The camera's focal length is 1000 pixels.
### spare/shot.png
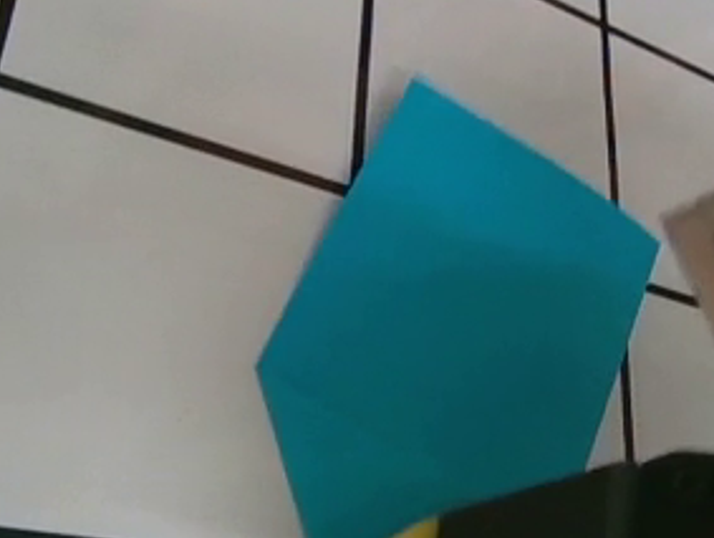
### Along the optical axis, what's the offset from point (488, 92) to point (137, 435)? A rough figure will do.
Around -9 cm

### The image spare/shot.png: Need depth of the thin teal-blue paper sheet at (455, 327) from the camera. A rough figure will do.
Around 28 cm

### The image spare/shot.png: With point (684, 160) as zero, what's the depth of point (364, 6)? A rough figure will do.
Around -6 cm

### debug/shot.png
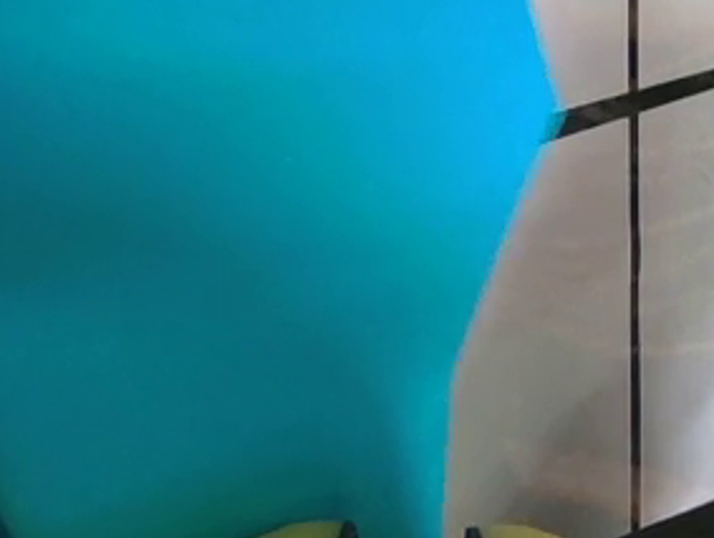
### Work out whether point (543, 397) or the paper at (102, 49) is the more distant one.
Point (543, 397)

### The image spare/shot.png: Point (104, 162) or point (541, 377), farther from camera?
Point (541, 377)

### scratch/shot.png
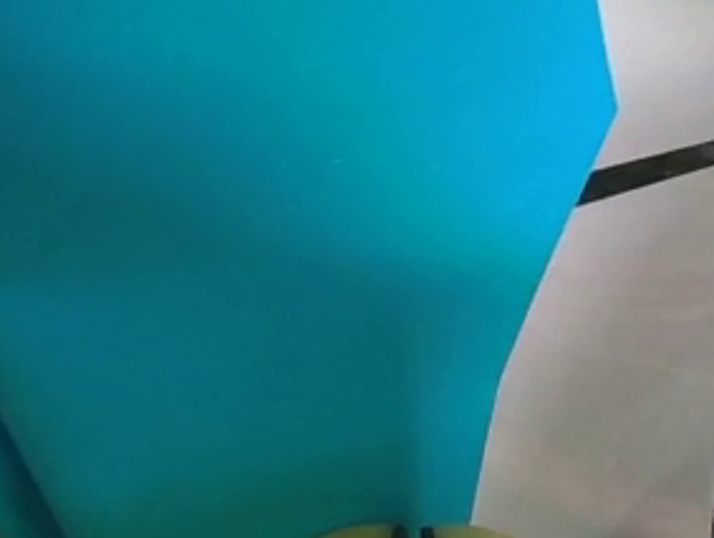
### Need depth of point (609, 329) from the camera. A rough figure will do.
Around 13 cm

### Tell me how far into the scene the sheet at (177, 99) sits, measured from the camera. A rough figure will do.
Around 7 cm

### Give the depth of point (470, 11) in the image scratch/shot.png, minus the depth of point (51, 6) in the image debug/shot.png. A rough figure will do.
3 cm

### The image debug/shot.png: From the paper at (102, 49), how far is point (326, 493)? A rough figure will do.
Around 4 cm

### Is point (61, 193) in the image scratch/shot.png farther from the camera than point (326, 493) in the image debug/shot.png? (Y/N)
N

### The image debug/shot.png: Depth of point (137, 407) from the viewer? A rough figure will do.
Around 8 cm

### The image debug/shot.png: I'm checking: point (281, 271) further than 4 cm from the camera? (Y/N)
Y

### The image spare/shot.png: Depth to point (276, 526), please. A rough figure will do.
Around 24 cm

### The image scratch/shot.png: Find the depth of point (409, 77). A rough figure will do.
Around 9 cm

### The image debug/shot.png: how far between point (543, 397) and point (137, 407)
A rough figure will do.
Around 9 cm

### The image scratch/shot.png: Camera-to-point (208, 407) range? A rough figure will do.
Around 8 cm

